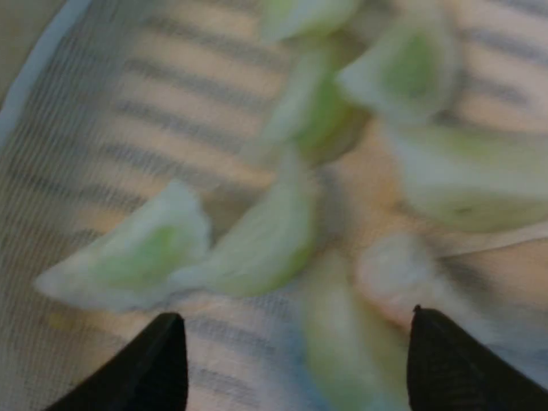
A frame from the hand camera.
From the camera, how far is the spot at (145, 201) (mm)? A rough figure will do. Answer: ~146mm.
How far is the green dumpling at (342, 336) from where the picture was taken (mm)? A rough figure will do. Answer: ~133mm.
If I'm looking through this camera, how far away is the spot at (434, 95) (mm)? A rough figure will do. Answer: ~137mm.
Please verify whether the lens is less than 60mm from the spot at (471, 43). Answer: No.
If you measured straight from the green dumpling at (342, 336) to the spot at (287, 97) with a ruler, what would you get (mm)? A rough figure will do. Answer: ~64mm.
Depth reading at the spot at (242, 322) (mm)? A rough figure will do. Answer: ~148mm.
